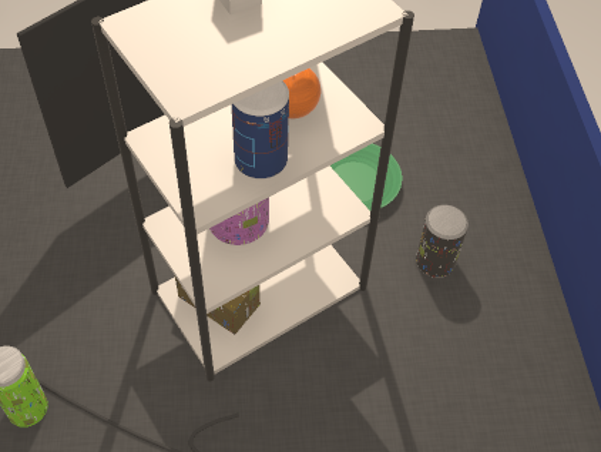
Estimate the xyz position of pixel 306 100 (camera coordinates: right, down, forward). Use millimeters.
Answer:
(8, -155, 1018)

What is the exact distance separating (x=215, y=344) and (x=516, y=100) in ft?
2.345

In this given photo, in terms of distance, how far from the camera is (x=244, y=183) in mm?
1000

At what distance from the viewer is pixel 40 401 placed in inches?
47.28

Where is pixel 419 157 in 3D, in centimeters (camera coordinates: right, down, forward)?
(22.0, -12.7, 153.8)

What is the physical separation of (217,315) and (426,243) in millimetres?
350

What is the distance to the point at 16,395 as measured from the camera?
1135 mm

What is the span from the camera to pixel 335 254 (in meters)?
1.399

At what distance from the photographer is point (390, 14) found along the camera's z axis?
898 millimetres

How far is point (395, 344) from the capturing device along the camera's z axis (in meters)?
1.321

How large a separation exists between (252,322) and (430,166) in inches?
18.05

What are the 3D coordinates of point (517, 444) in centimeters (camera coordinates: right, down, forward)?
(31.2, 31.2, 123.8)

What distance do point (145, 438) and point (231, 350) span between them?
0.599 feet

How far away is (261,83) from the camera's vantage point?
835 millimetres

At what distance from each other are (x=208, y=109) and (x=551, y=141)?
759 millimetres

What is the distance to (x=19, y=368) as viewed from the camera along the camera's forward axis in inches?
43.75

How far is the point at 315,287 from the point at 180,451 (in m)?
0.335

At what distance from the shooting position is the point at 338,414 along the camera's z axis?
1253mm
